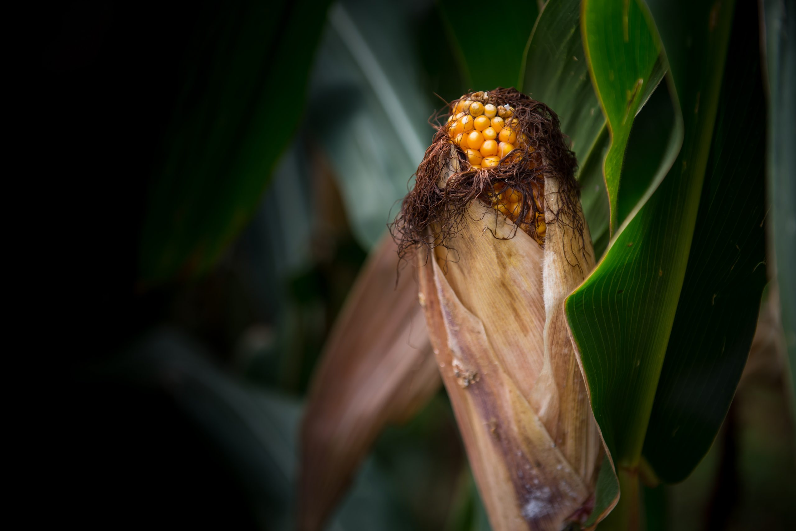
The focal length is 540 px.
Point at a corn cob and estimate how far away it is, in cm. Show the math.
Pixel: (493, 151)
Opposite edges: (465, 95), (543, 243)
Size in the image = sqrt((543 - 465)^2 + (243 - 95)^2) = 167 px
True size: about 5.2 cm
Distance = focal length * true size / size in the image = 540 * 5.2 / 167 = 16.8 cm
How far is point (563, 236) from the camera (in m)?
0.169
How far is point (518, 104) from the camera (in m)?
0.174
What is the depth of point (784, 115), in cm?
14.3
